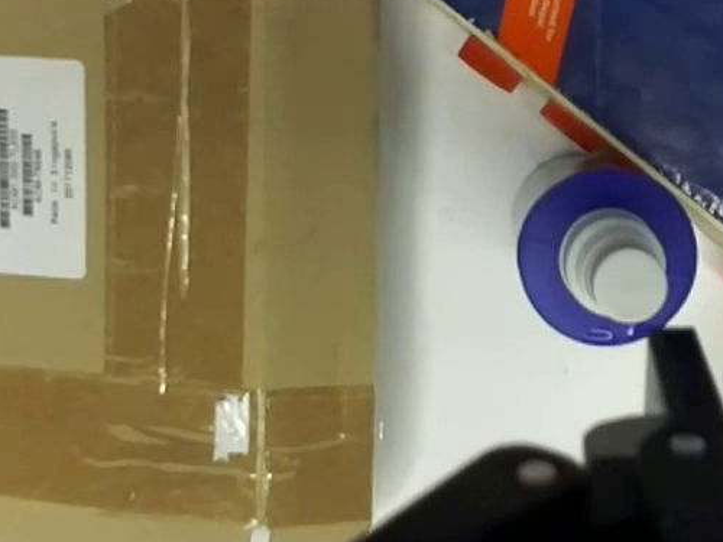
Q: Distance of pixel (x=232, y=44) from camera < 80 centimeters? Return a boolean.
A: True
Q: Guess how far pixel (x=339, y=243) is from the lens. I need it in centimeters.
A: 37.5
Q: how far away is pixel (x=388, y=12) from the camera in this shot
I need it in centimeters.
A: 41.1
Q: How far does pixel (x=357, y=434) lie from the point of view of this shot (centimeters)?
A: 38.5
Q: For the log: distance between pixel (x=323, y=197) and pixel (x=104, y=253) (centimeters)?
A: 7.7
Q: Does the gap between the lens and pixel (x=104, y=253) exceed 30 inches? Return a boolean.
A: False
